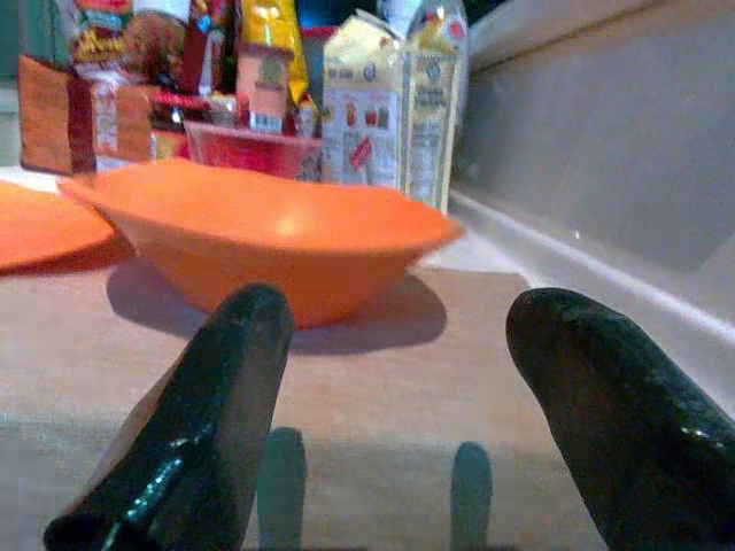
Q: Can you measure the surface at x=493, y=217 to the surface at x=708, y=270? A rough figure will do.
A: 11 in.
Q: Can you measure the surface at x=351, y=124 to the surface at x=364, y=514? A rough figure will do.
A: 16 in.
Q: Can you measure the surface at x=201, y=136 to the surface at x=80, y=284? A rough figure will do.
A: 8 in.
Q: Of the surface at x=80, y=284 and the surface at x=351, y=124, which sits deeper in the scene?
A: The surface at x=351, y=124.
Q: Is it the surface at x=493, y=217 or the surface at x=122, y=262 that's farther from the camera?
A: The surface at x=493, y=217.
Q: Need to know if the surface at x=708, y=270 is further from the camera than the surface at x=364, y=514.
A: Yes.
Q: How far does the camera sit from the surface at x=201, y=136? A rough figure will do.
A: 16 in.
